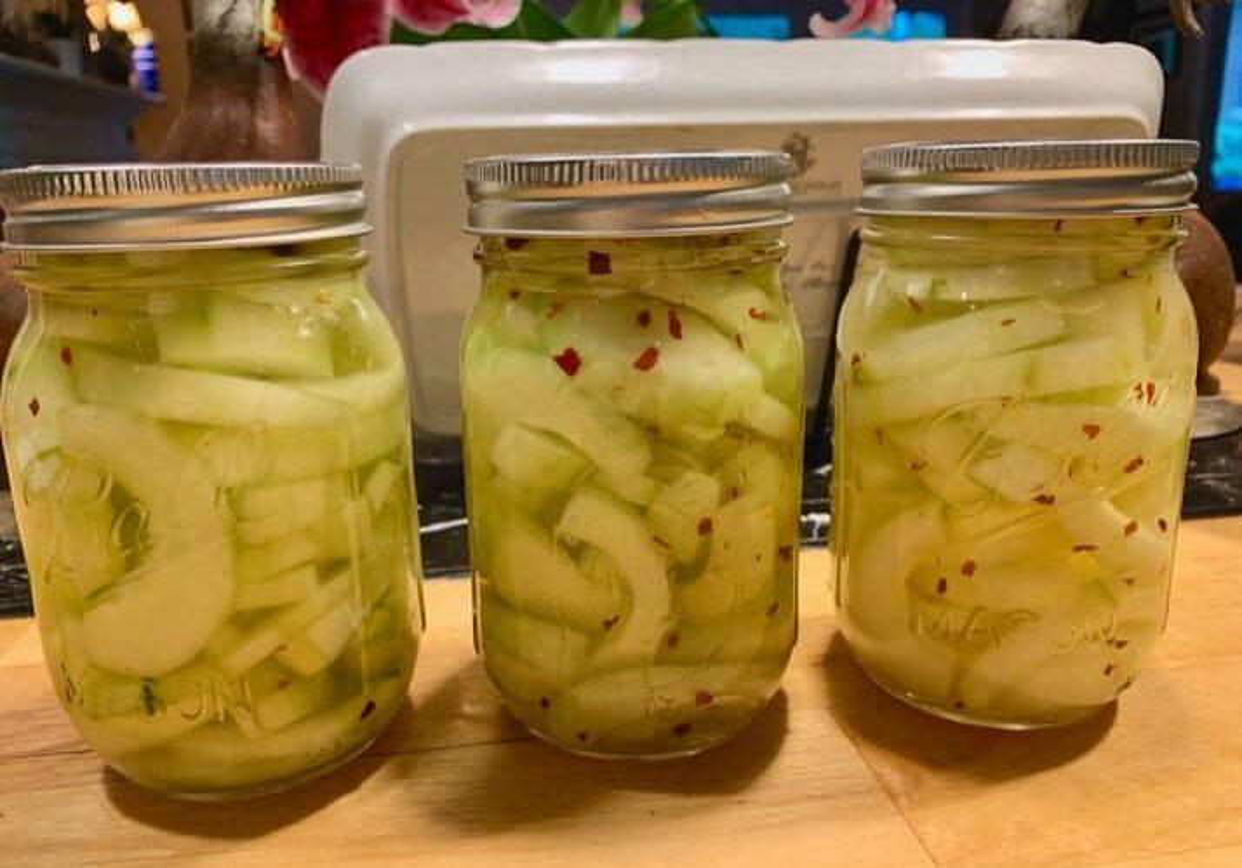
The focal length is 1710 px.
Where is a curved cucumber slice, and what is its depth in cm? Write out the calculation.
Position in the image: (200, 393)
Edges: (75, 376), (347, 414)
Span in the image = √((347 − 75)² + (414 − 376)²) = 275 px
True span ≈ 5.6 cm
Depth = focal length × true span ÷ span in the image = 1710 × 5.6 ÷ 275 = 34.8 cm
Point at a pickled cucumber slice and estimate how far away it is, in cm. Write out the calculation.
Position in the image: (174, 554)
Edges: (133, 414), (174, 668)
Span in the image = √((174 − 133)² + (668 − 414)²) = 257 px
True span ≈ 5.3 cm
Depth = focal length × true span ÷ span in the image = 1710 × 5.3 ÷ 257 = 35.3 cm
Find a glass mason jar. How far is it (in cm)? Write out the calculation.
Position in the image: (634, 444)
Edges: (628, 157), (639, 752)
Span in the image = √((639 − 628)² + (752 − 157)²) = 595 px
True span ≈ 12.9 cm
Depth = focal length × true span ÷ span in the image = 1710 × 12.9 ÷ 595 = 37.1 cm
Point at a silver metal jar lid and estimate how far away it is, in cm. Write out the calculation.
Position in the image: (1028, 178)
Edges: (865, 181), (1192, 174)
Span in the image = √((1192 − 865)² + (181 − 174)²) = 327 px
True span ≈ 6.9 cm
Depth = focal length × true span ÷ span in the image = 1710 × 6.9 ÷ 327 = 36.1 cm
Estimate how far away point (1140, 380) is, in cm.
37.5
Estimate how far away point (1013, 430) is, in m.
0.375
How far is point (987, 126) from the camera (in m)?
0.524
